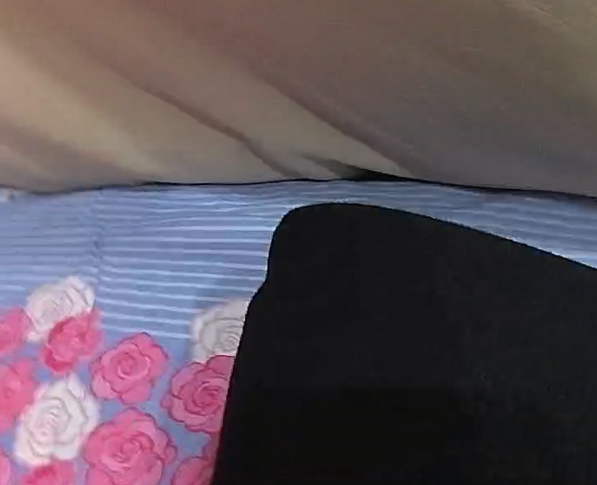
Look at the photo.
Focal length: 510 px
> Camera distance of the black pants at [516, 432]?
11.1 centimeters.
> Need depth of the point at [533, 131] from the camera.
Somewhere near 17.2 centimeters.
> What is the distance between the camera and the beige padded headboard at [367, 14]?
Close to 14.7 centimeters.
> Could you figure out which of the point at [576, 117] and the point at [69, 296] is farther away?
The point at [69, 296] sits farther back.
